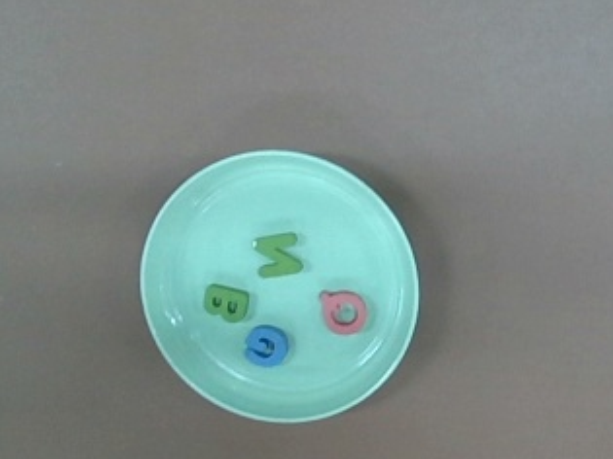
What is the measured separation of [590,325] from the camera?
0.53 m

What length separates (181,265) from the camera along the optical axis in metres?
0.57

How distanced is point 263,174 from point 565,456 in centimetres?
31.0

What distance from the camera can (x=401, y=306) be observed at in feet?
1.76

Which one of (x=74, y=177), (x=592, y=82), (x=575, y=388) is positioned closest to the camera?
(x=592, y=82)

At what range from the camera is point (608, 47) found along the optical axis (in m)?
0.50

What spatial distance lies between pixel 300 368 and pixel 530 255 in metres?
0.19

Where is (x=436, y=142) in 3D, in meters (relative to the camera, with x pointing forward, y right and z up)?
(0.528, 0.092, 0.060)

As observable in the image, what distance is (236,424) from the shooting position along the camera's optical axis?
59.1 cm

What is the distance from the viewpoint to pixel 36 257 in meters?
0.60

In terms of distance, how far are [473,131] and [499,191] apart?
0.05 m

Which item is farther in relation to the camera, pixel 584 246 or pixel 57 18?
pixel 57 18

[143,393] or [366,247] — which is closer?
[366,247]

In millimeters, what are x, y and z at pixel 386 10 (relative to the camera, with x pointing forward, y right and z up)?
(521, 55, 147)

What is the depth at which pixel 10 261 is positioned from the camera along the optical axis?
0.60 metres

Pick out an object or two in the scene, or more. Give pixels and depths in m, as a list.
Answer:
- green plate (189,246): 0.568 m

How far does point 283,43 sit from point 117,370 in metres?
0.28

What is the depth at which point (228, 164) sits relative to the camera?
0.53m
